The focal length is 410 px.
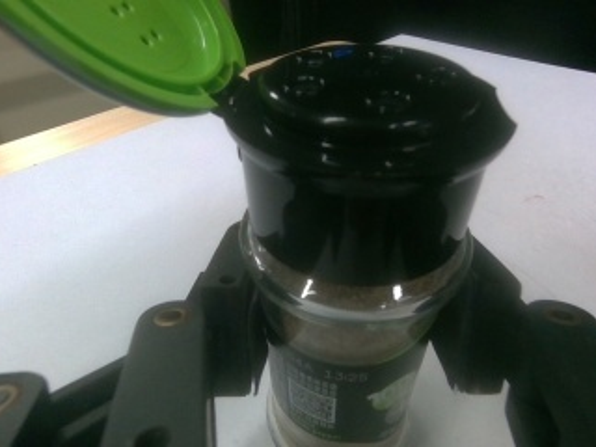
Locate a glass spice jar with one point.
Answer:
(347, 354)

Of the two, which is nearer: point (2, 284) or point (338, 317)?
point (338, 317)

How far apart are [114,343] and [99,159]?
0.15 m

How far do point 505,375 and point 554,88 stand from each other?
1.119 feet

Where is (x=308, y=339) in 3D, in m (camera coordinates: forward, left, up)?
(0.067, -0.002, -0.019)

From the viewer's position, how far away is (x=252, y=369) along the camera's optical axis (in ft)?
0.24

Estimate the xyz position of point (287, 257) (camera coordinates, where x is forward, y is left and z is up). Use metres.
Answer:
(0.063, 0.002, -0.005)

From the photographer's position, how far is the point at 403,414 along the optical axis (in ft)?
0.30

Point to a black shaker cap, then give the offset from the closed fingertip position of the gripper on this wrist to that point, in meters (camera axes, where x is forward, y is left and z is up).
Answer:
[365,103], offset (-0.062, 0.003, 0.023)

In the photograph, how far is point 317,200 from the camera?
53mm

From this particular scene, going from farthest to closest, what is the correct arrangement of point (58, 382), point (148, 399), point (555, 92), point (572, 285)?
point (555, 92) → point (572, 285) → point (58, 382) → point (148, 399)

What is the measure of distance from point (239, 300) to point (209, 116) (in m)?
0.26

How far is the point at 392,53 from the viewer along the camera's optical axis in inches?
2.49

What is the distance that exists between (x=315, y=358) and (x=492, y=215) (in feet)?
0.54

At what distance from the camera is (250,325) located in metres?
0.07

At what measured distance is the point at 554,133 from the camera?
10.52 inches

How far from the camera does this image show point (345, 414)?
0.08 m

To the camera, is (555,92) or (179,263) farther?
(555,92)

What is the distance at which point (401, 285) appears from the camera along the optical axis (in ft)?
0.20
